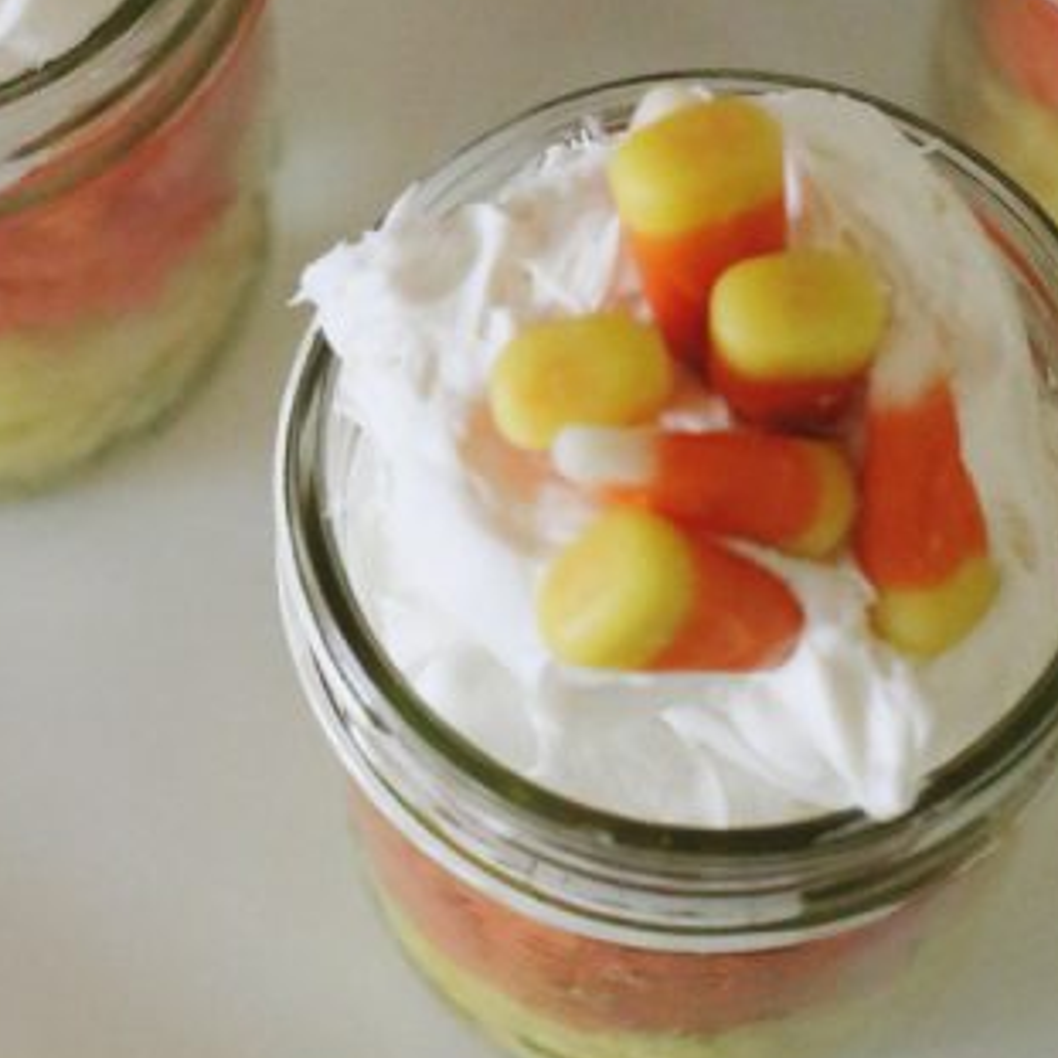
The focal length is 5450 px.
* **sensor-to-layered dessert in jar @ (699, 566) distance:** 42.3 cm
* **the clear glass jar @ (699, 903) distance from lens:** 43.3 cm
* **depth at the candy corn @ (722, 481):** 42.6 cm
